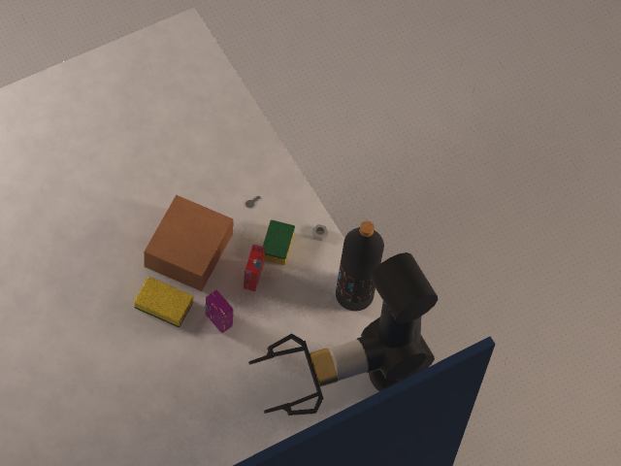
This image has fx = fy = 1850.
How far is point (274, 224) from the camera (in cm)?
425.5
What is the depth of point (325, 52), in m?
5.36
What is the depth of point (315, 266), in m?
4.25
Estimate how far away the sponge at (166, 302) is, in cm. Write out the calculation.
Actual size ≈ 11.9 cm
Edges: (139, 291), (187, 312)
Size in the image = √((187 − 139)² + (312 − 291)²) = 52 px
Depth = focal length × actual size ÷ size in the image = 1850 × 11.9 ÷ 52 = 423.4 cm
